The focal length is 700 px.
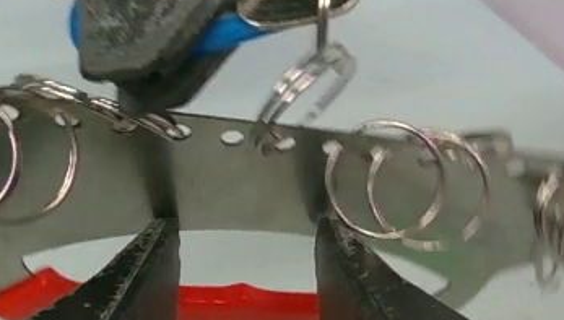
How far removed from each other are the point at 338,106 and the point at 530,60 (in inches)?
9.88

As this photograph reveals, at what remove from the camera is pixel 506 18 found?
31.34 inches

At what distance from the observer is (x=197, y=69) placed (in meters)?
0.11

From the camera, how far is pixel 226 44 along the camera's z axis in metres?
0.11

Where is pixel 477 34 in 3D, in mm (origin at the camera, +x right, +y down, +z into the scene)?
(206, -133, 751)

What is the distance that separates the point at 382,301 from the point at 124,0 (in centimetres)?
5.6

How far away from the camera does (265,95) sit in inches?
23.42

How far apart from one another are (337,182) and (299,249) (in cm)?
34.2

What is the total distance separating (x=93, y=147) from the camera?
12.3cm

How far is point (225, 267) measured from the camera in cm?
45.3

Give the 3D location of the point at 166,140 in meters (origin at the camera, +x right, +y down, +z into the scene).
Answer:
(-0.021, -0.004, 0.126)

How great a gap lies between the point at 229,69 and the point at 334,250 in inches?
19.64

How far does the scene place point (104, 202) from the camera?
128mm

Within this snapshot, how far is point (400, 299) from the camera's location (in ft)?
0.32

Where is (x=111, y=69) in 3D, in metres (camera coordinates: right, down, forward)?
(-0.025, -0.013, 0.101)

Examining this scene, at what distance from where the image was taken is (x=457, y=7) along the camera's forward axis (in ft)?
2.58
